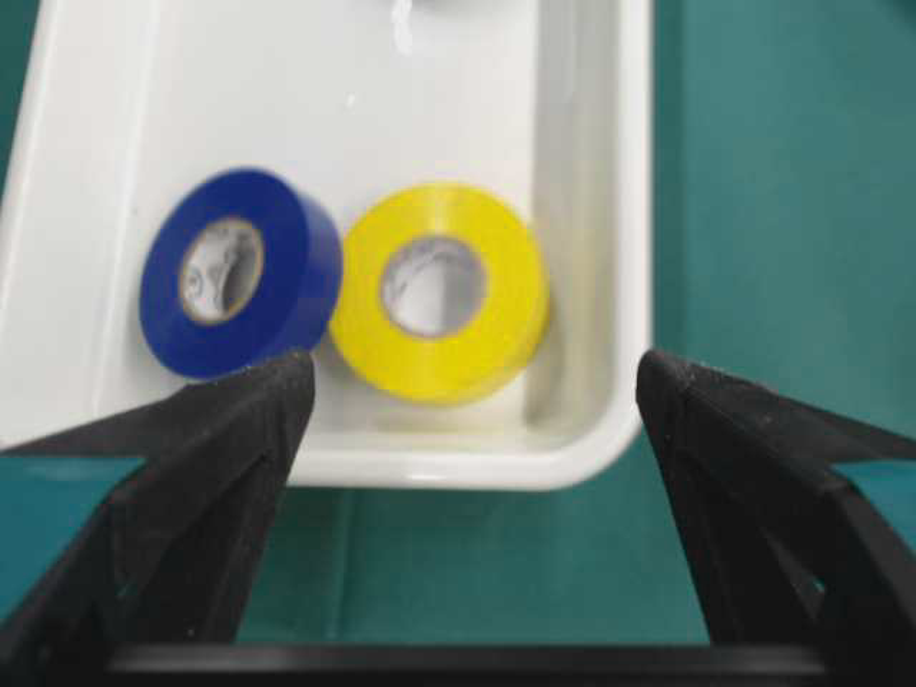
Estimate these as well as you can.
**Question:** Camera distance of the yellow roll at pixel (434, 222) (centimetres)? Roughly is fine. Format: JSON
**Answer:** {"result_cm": 30}

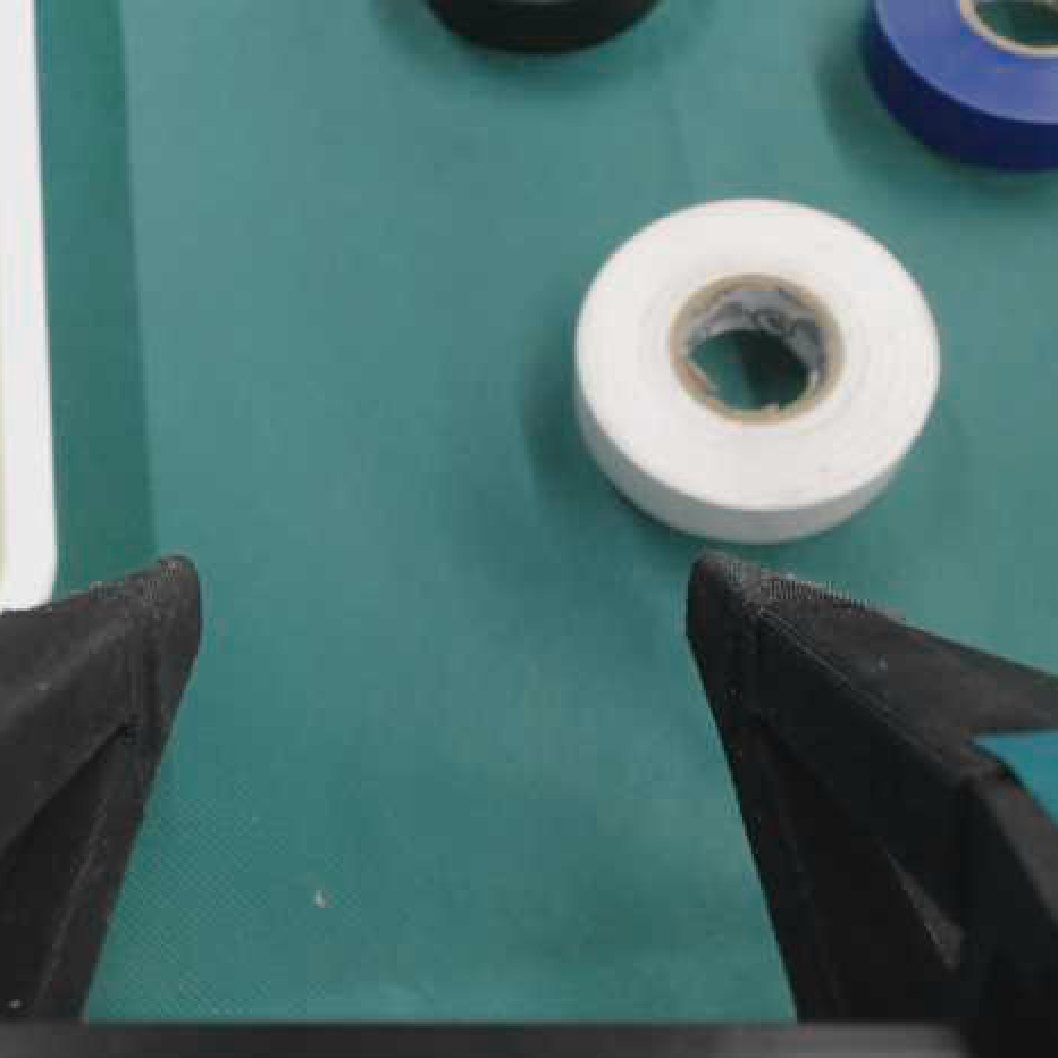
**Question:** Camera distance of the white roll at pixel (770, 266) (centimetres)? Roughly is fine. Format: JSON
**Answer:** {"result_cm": 32}

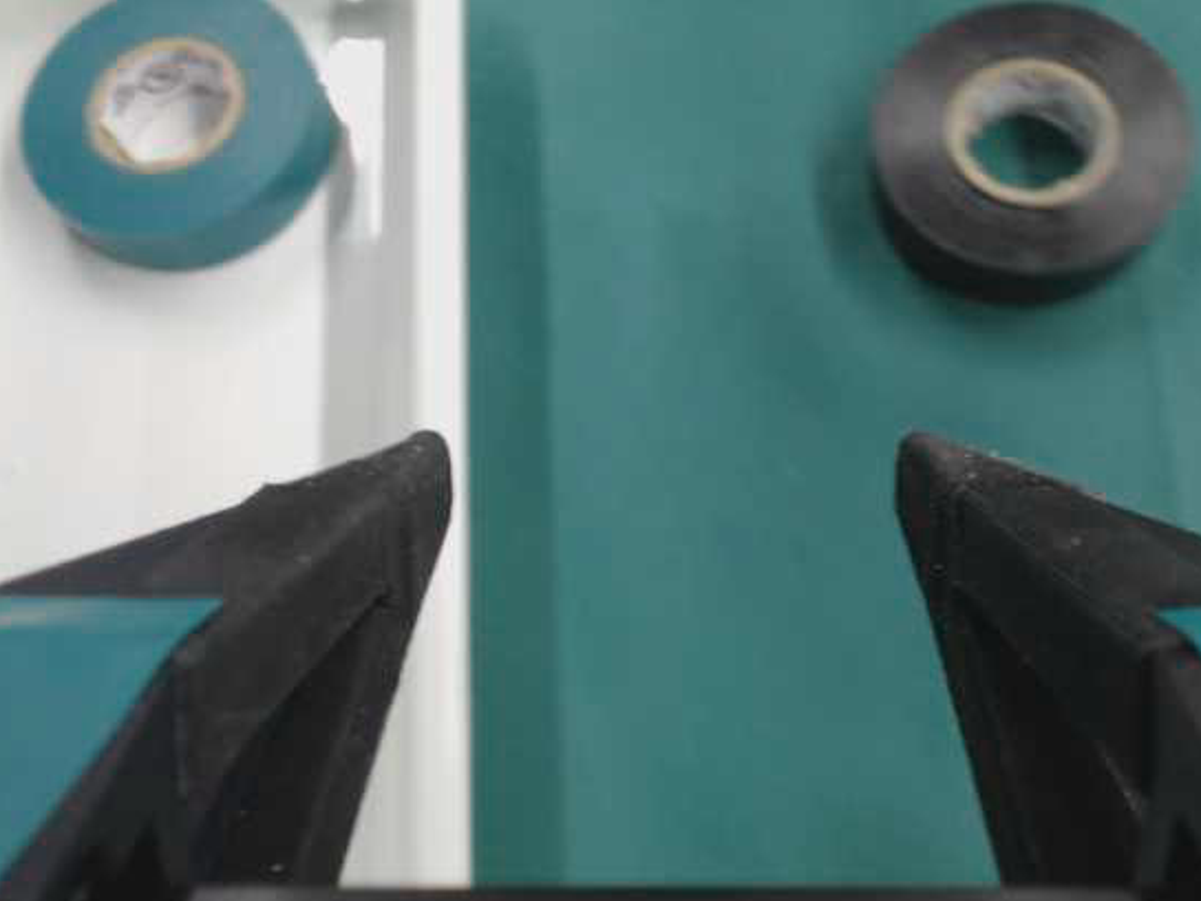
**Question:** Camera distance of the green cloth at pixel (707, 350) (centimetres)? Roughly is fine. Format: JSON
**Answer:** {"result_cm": 32}

